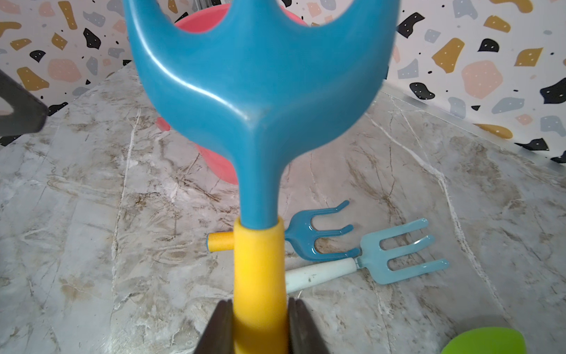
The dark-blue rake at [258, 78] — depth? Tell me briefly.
The depth of the dark-blue rake at [258, 78] is 6.2 cm.
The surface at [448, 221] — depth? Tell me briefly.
The depth of the surface at [448, 221] is 37.1 cm.
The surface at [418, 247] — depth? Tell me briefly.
The depth of the surface at [418, 247] is 34.4 cm.
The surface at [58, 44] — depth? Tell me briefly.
The depth of the surface at [58, 44] is 47.5 cm.
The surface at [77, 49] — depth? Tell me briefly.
The depth of the surface at [77, 49] is 50.6 cm.
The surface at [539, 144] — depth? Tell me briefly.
The depth of the surface at [539, 144] is 43.4 cm.
